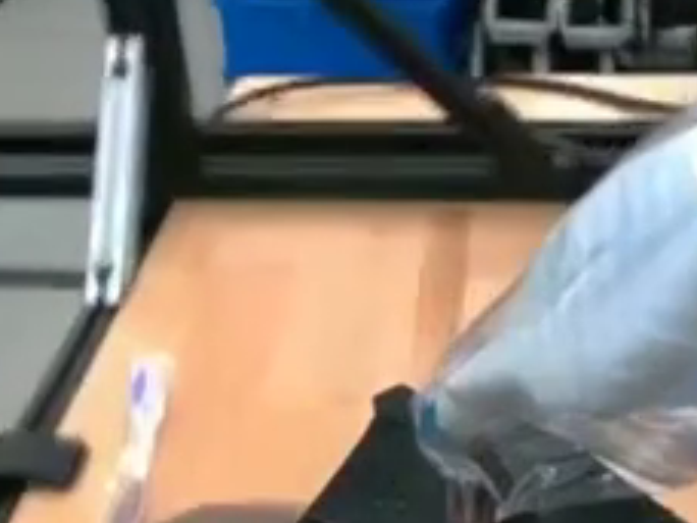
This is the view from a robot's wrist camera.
The spot at pixel [557, 142] is how far from the camera? In centimetres, please. A rough figure will do. Tell me briefly. Answer: Roughly 59 cm.
Compute the depth of the spot at pixel [536, 441] in camera coordinates. In centimetres, please. A rough figure will do. Tell me briefly. Answer: About 9 cm.
distance camera the spot at pixel [32, 493]
In centimetres, please. A rough figure will do. Tell me briefly. Answer: The camera is 42 cm from the spot at pixel [32, 493].
What depth would a depth sensor at the camera report for the spot at pixel [50, 438]? In centimetres, please. A rough figure will do. Tell me briefly. Answer: About 44 cm.
Quick check: how far is the spot at pixel [536, 441] from the spot at pixel [557, 142]? In centimetres, please. A rough figure will do. Tell me briefly. Answer: I'd say 52 cm.
What's the distance from my viewpoint to the spot at pixel [77, 227]? In centimetres, please. A rough figure will do. Tell me briefly. Answer: Depth: 226 cm.
